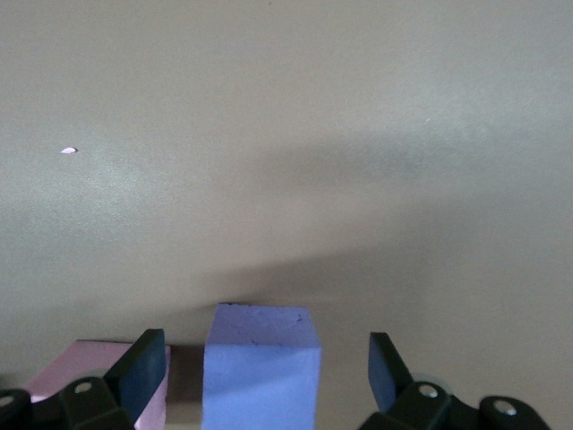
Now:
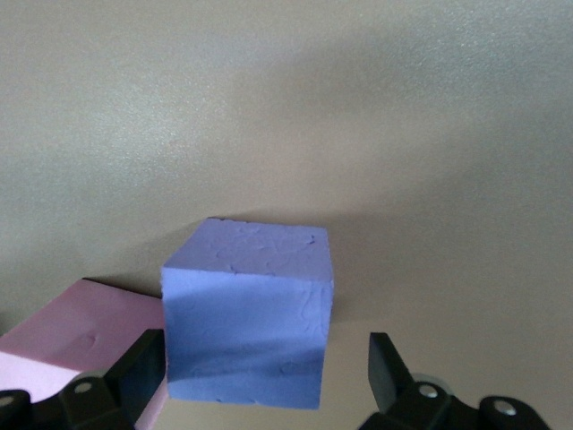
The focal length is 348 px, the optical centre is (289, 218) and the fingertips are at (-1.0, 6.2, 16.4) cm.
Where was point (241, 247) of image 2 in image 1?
[252, 326]
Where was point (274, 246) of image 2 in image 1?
[275, 324]
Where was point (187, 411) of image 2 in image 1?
out of view
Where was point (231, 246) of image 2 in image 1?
[245, 325]
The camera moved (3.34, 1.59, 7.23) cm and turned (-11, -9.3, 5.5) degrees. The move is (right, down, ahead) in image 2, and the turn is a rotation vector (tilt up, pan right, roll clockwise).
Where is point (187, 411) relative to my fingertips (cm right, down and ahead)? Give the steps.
Match in image 1: out of view, so can't triangulate
Estimated depth: about 21.9 cm
Right of the camera: about -6.5 cm
Down from the camera: about 12.3 cm
From the fingertips = (right, down, depth) - fingertips = (-6.5, 12.3, 21.9) - (-1.0, 6.2, 16.4) = (-5.5, 6.1, 5.5) cm
Would the fingertips close on that exact spot? no
